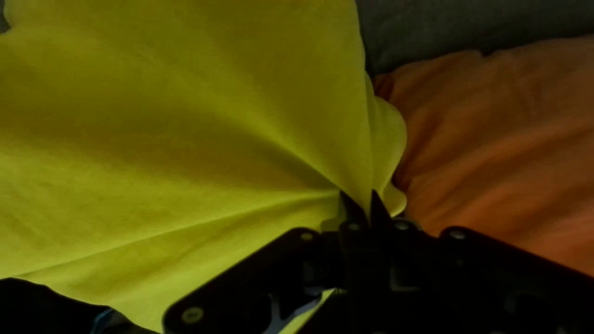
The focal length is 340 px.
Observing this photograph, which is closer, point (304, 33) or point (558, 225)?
point (304, 33)

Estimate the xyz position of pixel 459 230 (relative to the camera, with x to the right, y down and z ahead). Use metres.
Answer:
(0.058, 0.022, 0.122)

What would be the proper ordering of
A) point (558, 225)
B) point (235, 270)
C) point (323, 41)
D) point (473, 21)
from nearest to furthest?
point (235, 270), point (323, 41), point (558, 225), point (473, 21)

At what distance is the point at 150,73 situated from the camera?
0.181 m

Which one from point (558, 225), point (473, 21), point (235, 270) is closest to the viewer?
point (235, 270)

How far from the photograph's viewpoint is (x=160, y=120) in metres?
0.179

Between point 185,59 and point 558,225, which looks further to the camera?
point 558,225

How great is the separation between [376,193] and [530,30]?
40.8cm

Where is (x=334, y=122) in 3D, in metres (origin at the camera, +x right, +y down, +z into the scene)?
(0.018, -0.023, 0.169)

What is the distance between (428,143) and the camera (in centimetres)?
34.5

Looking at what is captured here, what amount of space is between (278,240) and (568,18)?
505 mm

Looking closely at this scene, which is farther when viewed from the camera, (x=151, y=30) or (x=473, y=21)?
(x=473, y=21)

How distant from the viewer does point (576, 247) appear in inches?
10.79

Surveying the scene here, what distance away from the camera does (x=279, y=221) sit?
0.181 meters

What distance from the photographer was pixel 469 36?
412mm

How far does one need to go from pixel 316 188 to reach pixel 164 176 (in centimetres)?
7.7

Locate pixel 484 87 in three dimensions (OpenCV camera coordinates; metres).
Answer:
(0.186, -0.082, 0.341)

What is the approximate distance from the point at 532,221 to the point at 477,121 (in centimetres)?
10.2

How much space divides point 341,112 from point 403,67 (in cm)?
27.0

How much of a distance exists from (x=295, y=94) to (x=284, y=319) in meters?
0.108

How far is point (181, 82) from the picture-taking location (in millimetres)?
179

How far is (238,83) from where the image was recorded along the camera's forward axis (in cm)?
17.6

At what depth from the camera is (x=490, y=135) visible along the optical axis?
0.319m
